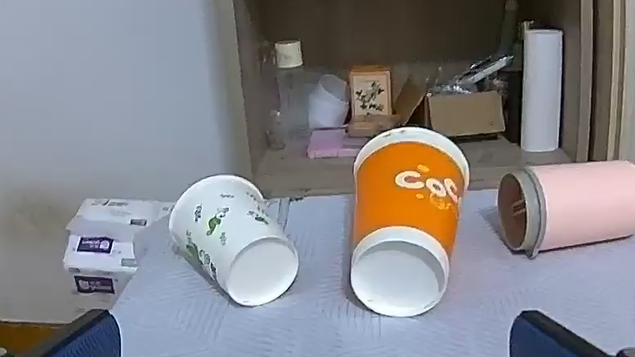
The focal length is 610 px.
Is the white printed paper cup @ (221,224) more than 4 inches wide, edge to edge? True or false? Answer: false
Is the orange paper cup @ (412,176) more than 4 inches wide, edge to edge? True or false? Answer: false
What's the span of the white printed paper cup @ (221,224) along its longest direction? Round it. Say it as you would aloud. Answer: four inches
Looking at this photo, what's the depth of the orange paper cup @ (412,176)? Round it. Say it as you would aloud. Answer: sixteen inches
